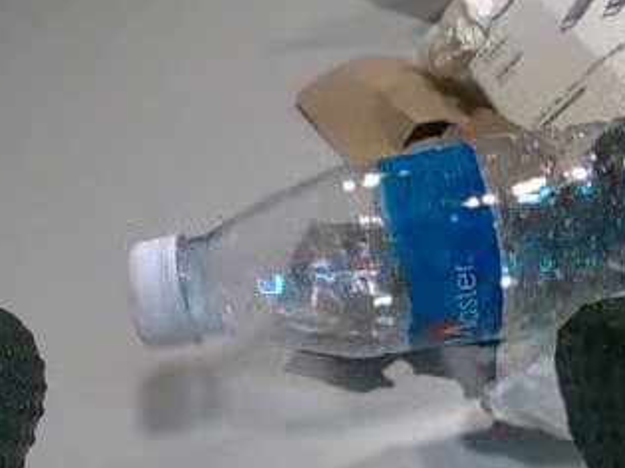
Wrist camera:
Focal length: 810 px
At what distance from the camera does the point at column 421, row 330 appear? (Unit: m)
About 0.201 m
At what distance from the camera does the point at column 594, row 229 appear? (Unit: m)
About 0.192 m
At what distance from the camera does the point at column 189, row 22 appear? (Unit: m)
About 0.526 m
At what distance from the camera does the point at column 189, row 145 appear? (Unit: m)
About 0.400 m
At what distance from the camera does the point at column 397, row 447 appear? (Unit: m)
About 0.231 m
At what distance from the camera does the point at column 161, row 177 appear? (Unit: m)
About 0.383 m
